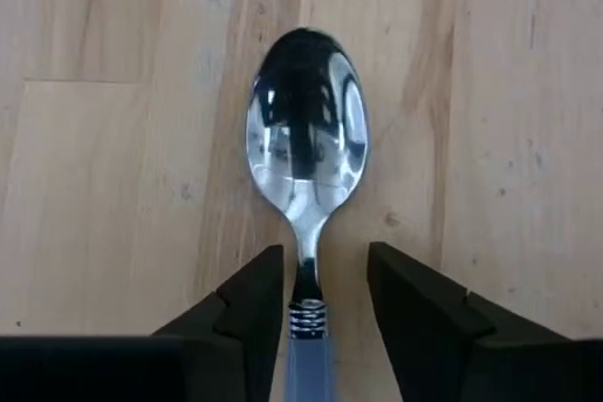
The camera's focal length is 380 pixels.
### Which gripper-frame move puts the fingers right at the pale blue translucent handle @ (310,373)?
Left: 0.2 inches, down: 0.8 inches, back: 0.9 inches.

